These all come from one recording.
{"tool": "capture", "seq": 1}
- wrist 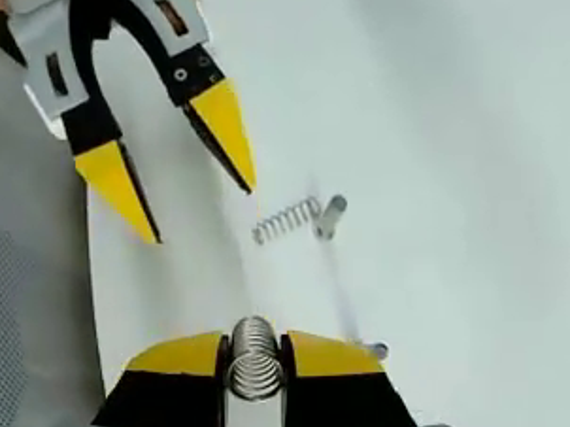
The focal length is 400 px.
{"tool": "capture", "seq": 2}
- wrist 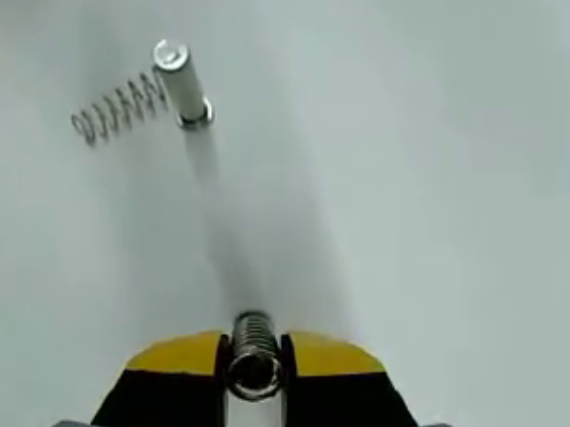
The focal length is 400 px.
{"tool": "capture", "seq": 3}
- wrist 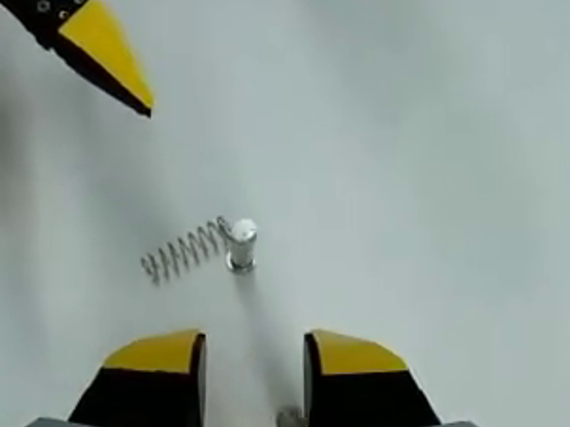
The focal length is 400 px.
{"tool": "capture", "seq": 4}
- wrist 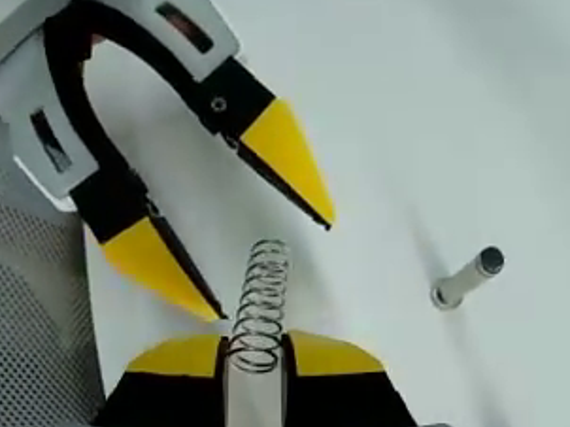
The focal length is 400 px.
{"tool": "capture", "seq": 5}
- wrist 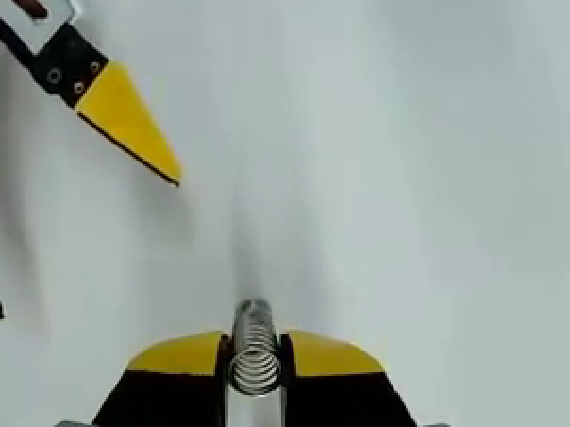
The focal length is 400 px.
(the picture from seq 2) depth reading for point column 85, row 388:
15.1 cm
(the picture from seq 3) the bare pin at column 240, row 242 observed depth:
17.0 cm
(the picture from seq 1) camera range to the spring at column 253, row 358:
11.1 cm
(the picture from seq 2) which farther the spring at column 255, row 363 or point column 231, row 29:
Point column 231, row 29
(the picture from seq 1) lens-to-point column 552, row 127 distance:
36.4 cm
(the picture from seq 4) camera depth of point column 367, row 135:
23.6 cm
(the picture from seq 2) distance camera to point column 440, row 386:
16.4 cm
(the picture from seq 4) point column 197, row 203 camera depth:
22.5 cm
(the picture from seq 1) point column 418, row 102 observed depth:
35.8 cm
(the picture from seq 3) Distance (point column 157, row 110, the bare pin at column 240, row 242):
13.1 cm
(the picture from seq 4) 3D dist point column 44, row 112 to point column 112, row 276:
11.4 cm
